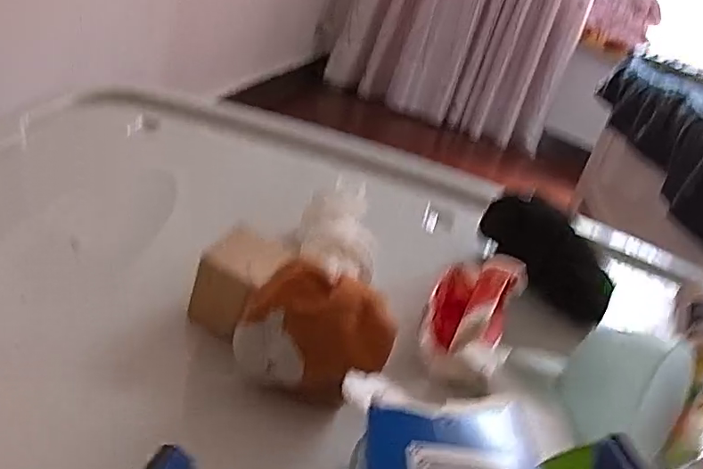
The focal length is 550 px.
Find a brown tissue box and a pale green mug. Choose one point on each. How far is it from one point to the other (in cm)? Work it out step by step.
Brown tissue box: at (232, 286), depth ≈ 20.8 cm
Pale green mug: at (622, 377), depth ≈ 22.1 cm
Offset in the image plane ≈ 16.6 cm
Depth offset = 22.1 − 20.8 = 1.3 cm
Distance = √(offset in the image plane² + depth offset²) = √(16.6² + 1.3²) = 16.7 cm
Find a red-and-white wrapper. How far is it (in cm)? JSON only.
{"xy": [470, 309], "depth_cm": 24.4}
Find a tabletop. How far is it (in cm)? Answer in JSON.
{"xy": [35, 264], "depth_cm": 21.4}
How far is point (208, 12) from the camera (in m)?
0.991
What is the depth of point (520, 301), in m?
0.315
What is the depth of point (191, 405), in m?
0.186
